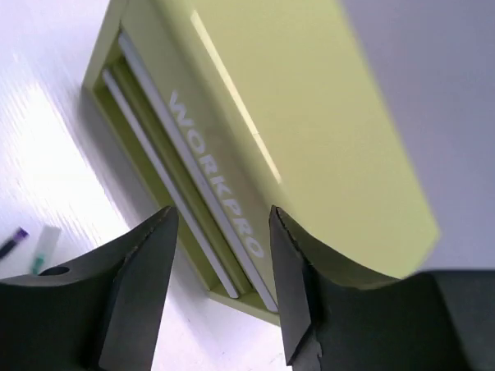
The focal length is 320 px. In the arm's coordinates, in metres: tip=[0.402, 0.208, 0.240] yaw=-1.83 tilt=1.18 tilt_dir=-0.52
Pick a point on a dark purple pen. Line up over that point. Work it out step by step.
Dark purple pen: at (20, 235)
Going straight down, the gripper lands at: (117, 232)
Gap right in the picture ≈ -0.085 m
Gap up in the picture ≈ -0.006 m
Picture right, in the arm's axes = (cos(yaw), sin(yaw)) = (cos(-1.83), sin(-1.83)) = (-0.256, -0.967)
Picture up, in the arm's axes = (-sin(yaw), cos(yaw)) = (0.967, -0.256)
Move = gap right × picture right + gap up × picture up = -0.085 × (-0.256, -0.967) + (-0.006) × (0.967, -0.256) = (0.016, 0.084) m
Goal = tip + move = (0.402, 0.208) + (0.016, 0.084) = (0.418, 0.292) m
Distance to move = √(0.016² + 0.084²) = 0.086 m
Lined up before moving (within 0.02 m)? 0.086 ≥ 0.02, so no
